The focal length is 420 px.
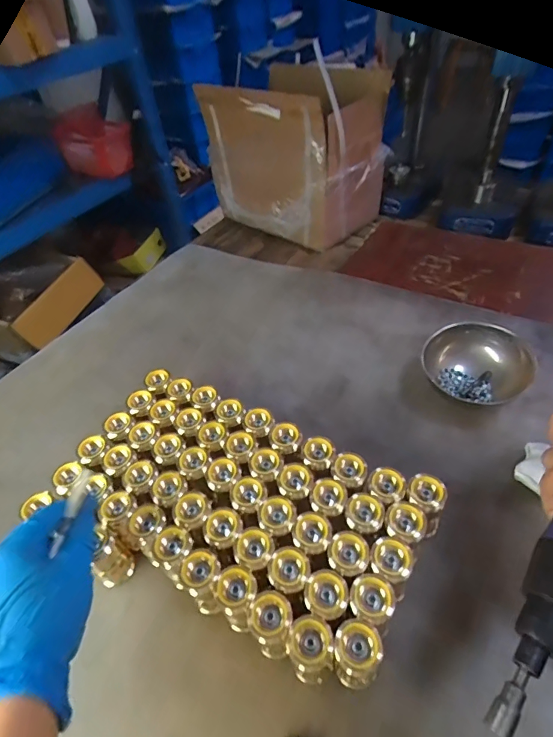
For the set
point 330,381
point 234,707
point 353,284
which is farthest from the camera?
point 353,284

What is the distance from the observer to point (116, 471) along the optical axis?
392 millimetres

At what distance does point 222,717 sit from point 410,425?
304 millimetres

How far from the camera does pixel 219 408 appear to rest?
429mm

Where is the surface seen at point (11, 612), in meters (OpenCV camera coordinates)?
(-0.146, 0.134, 0.231)

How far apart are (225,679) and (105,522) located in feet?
0.503

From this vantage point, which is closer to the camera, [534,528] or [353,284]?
[534,528]

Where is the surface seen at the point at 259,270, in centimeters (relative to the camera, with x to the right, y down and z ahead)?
(-2.7, -16.2, 69.2)

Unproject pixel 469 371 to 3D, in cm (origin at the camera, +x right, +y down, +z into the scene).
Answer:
(22.3, 0.3, 48.5)

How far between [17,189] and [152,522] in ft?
3.392

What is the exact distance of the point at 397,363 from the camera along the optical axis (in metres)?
0.522

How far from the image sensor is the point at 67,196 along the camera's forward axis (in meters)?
1.158

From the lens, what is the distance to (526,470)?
385 millimetres

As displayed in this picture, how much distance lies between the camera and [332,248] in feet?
2.464

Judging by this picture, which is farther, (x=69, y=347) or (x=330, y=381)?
(x=69, y=347)

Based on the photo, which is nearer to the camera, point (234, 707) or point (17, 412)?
point (234, 707)

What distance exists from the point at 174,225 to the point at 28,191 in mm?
497

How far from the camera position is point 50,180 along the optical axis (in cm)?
110.4

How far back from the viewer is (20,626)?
22.5cm

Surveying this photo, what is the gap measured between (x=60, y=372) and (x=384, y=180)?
65.1 centimetres

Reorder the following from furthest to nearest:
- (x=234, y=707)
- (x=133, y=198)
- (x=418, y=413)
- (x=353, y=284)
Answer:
(x=133, y=198), (x=353, y=284), (x=418, y=413), (x=234, y=707)

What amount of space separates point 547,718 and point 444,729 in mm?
69

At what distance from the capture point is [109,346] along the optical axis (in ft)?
1.971
